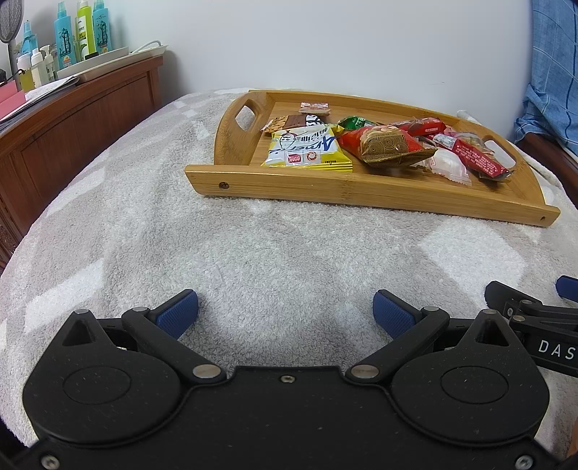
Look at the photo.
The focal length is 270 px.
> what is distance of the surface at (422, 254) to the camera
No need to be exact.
18 cm
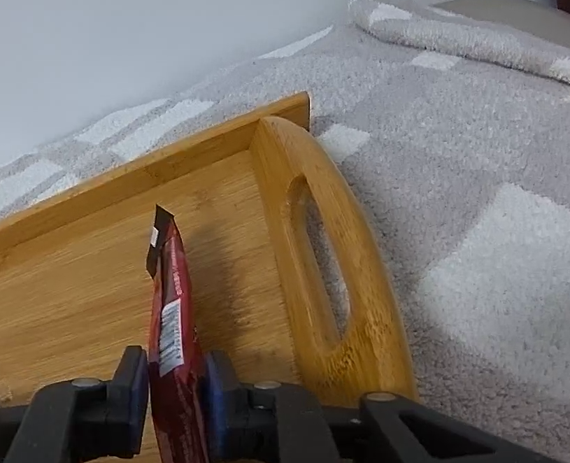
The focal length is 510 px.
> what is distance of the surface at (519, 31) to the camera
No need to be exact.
31 cm
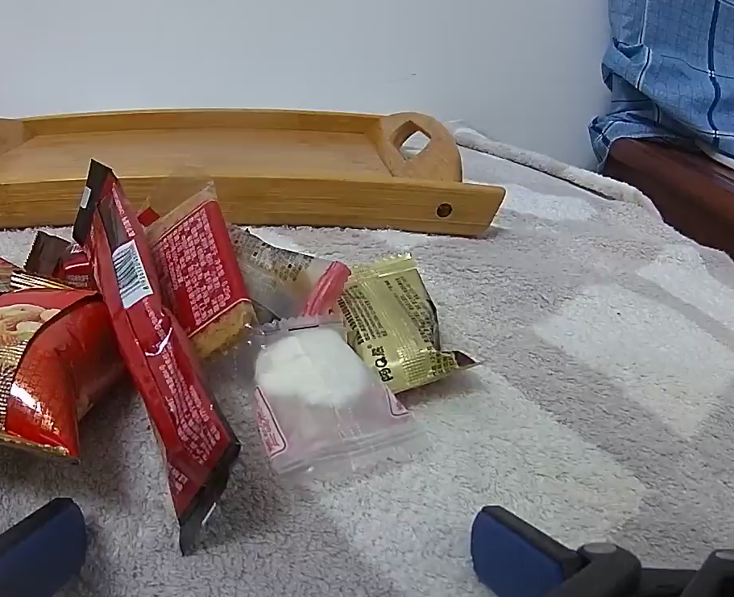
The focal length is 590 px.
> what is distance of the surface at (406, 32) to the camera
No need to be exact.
71 cm
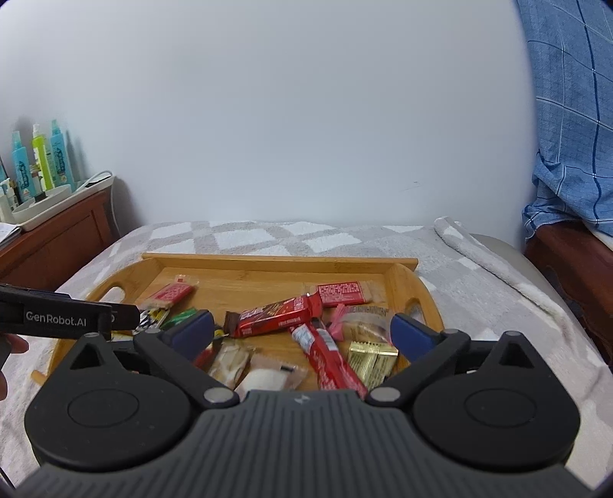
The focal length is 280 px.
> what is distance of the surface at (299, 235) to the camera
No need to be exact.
50 cm
